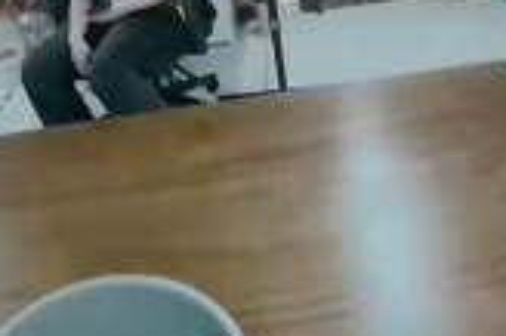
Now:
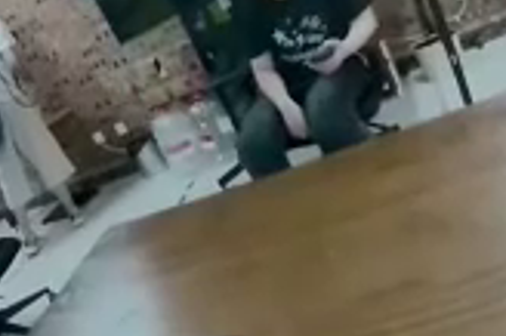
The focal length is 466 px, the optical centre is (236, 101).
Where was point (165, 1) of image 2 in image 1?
out of view
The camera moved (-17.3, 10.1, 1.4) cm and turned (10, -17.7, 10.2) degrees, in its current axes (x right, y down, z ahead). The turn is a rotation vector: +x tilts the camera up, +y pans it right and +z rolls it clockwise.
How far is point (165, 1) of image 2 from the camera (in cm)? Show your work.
In image 1: out of view, so can't triangulate
Depth by eye ≈ 238.0 cm
